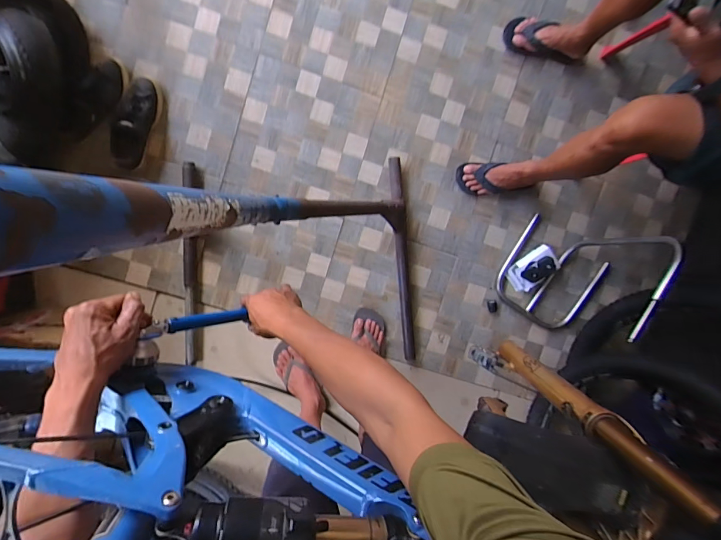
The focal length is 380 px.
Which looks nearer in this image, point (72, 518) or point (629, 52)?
point (72, 518)

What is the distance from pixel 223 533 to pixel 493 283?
3.673 ft

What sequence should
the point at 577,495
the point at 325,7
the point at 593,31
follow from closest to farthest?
the point at 577,495 < the point at 593,31 < the point at 325,7

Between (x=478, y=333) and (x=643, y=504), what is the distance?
2.555 ft

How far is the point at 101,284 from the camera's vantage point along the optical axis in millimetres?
1171

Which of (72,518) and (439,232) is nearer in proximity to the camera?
(72,518)

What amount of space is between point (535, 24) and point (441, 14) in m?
0.293

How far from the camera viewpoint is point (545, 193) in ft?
4.143

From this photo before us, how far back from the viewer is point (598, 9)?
977 mm

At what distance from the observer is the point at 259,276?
121.0cm

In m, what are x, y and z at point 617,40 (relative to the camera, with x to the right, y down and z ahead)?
(0.816, -0.728, 1.192)

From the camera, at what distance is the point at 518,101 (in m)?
1.216

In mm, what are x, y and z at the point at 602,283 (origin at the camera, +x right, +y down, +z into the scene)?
(838, 46, 1304)

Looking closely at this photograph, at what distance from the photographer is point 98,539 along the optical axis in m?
0.295

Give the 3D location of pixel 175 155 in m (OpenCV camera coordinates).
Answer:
(-0.569, -0.352, 1.160)

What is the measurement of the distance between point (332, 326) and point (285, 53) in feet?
2.835

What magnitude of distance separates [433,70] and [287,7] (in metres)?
0.484

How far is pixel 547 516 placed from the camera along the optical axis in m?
0.267

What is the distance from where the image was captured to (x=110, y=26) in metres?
1.137

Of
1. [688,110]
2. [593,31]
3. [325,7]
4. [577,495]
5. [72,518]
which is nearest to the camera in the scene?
[72,518]

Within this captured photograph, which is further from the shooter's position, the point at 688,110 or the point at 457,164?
the point at 457,164

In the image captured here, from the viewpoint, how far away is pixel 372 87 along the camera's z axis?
1170 mm

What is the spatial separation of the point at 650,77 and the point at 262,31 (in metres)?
1.248
